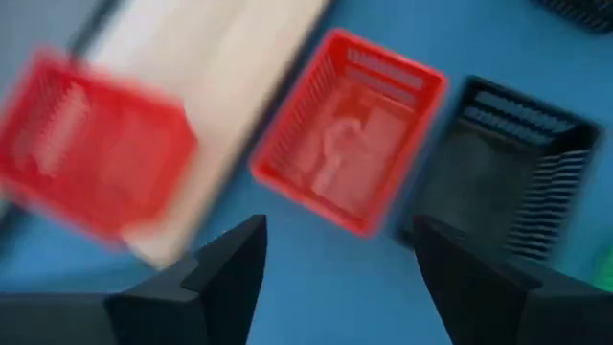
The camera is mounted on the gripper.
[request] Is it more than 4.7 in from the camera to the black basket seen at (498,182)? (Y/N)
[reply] Y
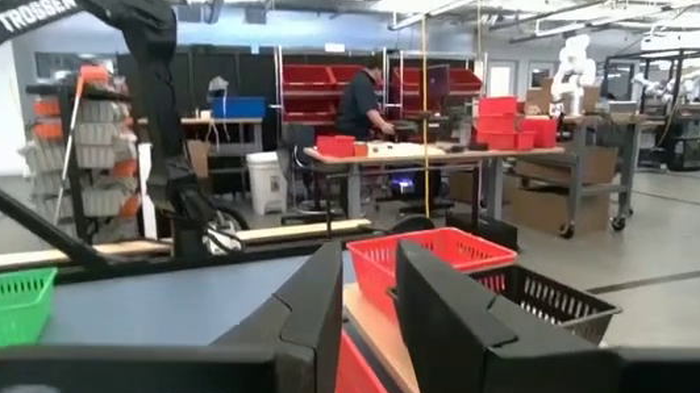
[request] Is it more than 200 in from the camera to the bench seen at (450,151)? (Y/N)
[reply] N
